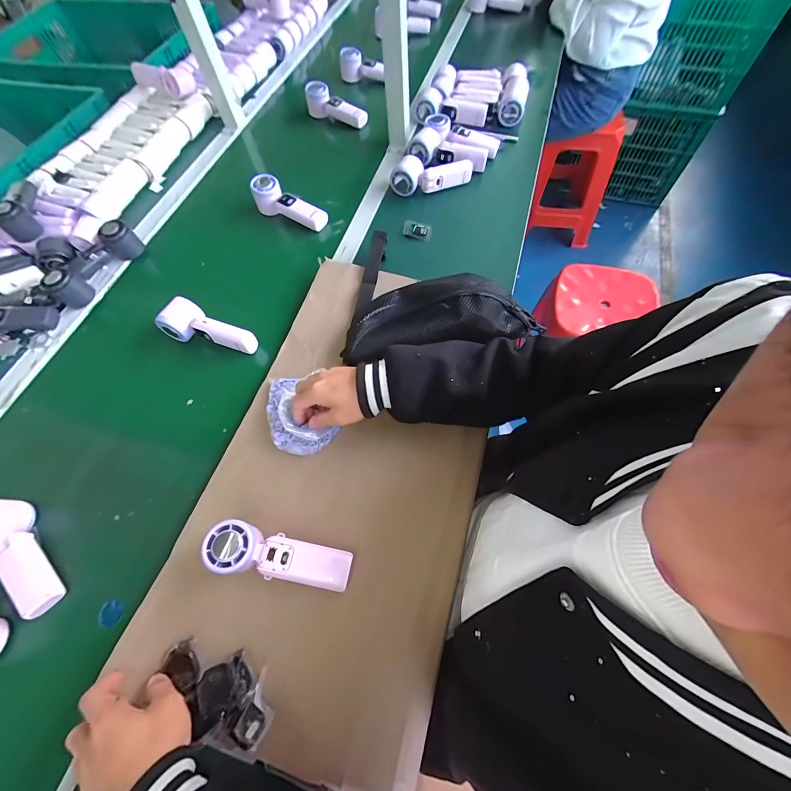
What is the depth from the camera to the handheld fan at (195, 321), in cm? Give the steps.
Edges: (163, 308), (253, 354)
Real size parallel to the image plane ≈ 16.7 cm
Size in the image = √((253 - 163)² + (354 - 308)²) = 101 px
Focal length ≈ 350 px
Depth = focal length · real size / size in the image = 350 · 16.7 / 101 = 57.9 cm
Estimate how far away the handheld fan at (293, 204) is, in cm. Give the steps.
Edges: (250, 181), (321, 230)
Real size parallel to the image plane ≈ 17.4 cm
Size in the image = √((321 - 250)² + (230 - 181)²) = 86 px
Depth = focal length · real size / size in the image = 350 · 17.4 / 86 = 70.8 cm
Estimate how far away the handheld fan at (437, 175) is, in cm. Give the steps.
Edges: (390, 177), (471, 177)
Real size parallel to the image plane ≈ 16.8 cm
Size in the image = 471 - 390 = 81 px
Depth = focal length · real size / size in the image = 350 · 16.8 / 81 = 72.6 cm
